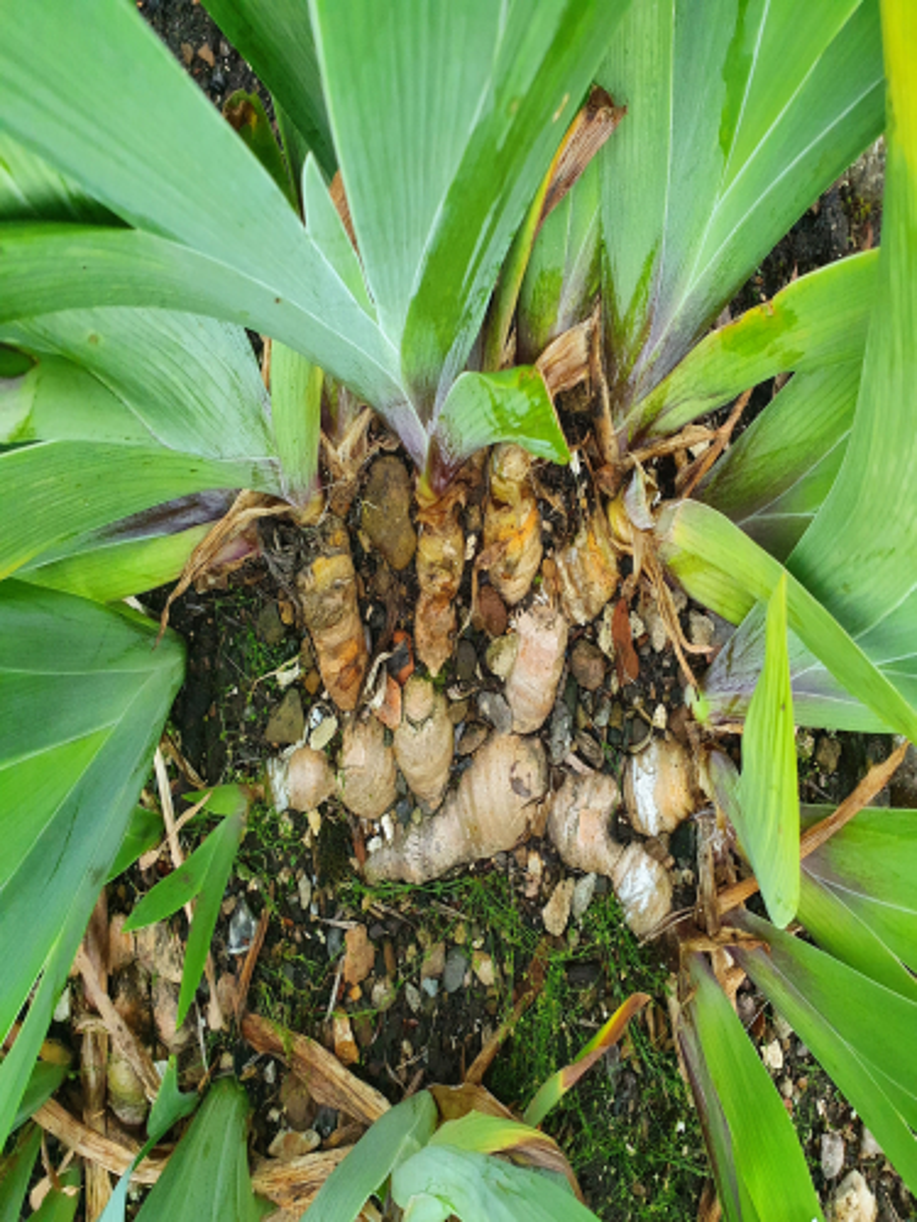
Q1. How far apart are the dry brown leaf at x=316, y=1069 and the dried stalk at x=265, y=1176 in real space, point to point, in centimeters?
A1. Roughly 5.1 cm in a straight line.

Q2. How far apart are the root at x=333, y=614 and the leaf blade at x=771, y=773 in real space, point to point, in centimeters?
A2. Roughly 19.6 cm in a straight line.

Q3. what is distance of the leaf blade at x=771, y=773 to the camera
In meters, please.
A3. The leaf blade at x=771, y=773 sits about 0.371 m away.

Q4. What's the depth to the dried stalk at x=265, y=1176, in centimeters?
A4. That's 50.2 cm.

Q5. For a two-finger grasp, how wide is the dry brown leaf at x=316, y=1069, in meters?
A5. I'd estimate 0.018 m.

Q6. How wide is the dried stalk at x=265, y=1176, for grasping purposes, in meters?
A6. My estimate is 0.014 m.

